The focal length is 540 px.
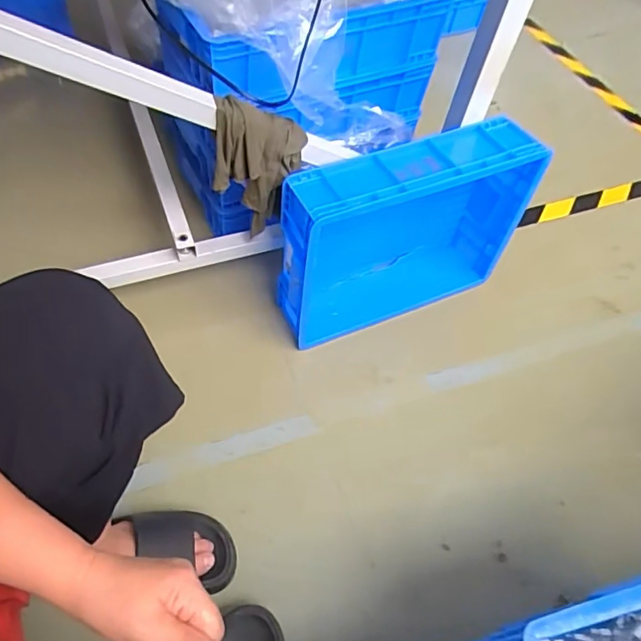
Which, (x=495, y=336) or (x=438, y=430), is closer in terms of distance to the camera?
(x=438, y=430)

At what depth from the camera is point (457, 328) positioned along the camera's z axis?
101.9 cm

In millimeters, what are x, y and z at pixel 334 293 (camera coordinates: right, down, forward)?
(20, -46, 1002)

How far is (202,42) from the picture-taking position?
0.759m

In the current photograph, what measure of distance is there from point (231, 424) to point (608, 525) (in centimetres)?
59.4

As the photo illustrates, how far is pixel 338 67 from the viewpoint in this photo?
84.4 centimetres

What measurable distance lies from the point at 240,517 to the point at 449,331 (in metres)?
0.502

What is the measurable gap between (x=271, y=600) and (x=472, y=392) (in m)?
0.472

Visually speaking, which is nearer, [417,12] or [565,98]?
[417,12]

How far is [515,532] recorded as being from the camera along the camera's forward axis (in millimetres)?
828

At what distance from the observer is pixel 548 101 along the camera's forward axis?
1.463 metres

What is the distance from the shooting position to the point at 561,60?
4.913 feet

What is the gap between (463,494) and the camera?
851 millimetres

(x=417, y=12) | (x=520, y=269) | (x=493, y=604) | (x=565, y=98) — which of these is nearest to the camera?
(x=493, y=604)

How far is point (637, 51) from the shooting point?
171.0 cm

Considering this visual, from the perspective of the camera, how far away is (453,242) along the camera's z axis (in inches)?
43.55

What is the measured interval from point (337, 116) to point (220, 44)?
0.760ft

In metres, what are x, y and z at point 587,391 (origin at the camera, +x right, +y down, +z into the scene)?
(0.457, 0.127, 0.990)

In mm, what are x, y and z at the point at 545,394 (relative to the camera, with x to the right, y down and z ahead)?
(379, 132, 969)

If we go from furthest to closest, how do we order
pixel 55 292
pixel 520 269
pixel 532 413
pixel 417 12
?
pixel 520 269, pixel 532 413, pixel 417 12, pixel 55 292

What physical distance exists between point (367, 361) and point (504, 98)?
35.75 inches

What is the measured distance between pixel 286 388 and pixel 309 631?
36.2cm
